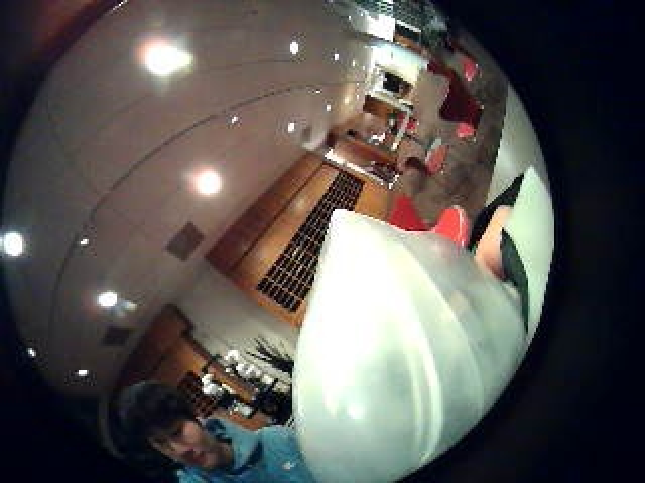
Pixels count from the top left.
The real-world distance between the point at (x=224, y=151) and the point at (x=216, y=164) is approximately 20.6 cm.
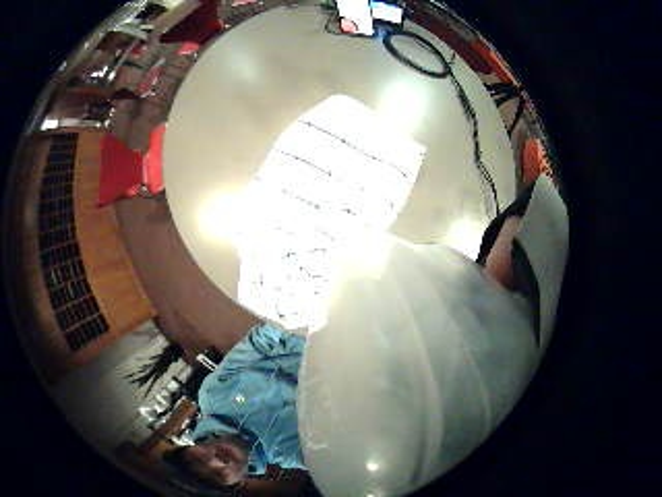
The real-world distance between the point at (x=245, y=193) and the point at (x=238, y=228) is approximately 6.9 cm.
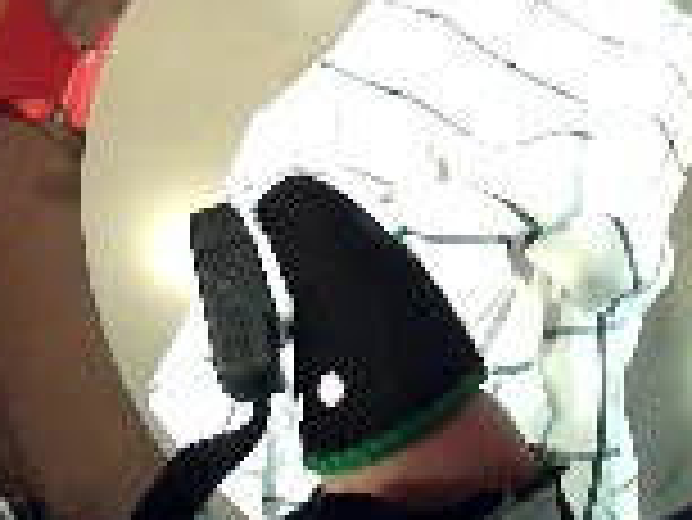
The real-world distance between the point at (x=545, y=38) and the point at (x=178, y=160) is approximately 27.5 cm.
